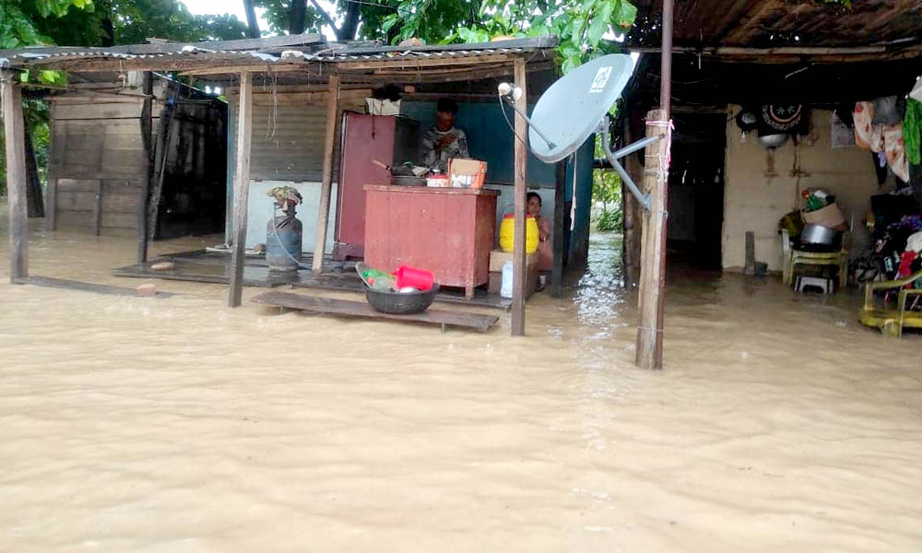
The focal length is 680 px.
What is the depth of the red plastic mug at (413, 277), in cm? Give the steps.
Edge pixels: (393, 275), (434, 276)
Physical span ~ 35.6 cm
Span in the image = sqrt((434 - 393)**2 + (276 - 275)**2) = 41 px
Distance = focal length * physical span / span in the image = 680 * 35.6 / 41 = 590.4 cm
